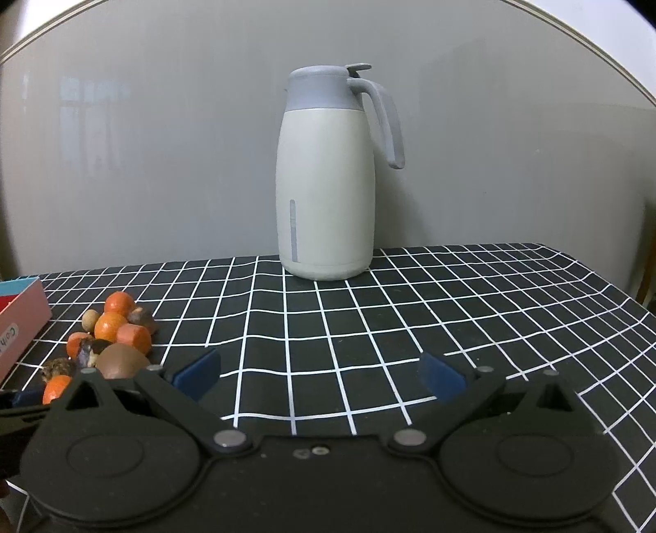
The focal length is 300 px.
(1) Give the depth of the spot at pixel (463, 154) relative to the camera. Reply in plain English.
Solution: 18.5 inches or so.
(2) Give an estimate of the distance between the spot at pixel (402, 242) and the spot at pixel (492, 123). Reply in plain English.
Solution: About 11.6 inches apart.
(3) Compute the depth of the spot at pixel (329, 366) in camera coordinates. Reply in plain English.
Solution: It's 9.6 inches away.
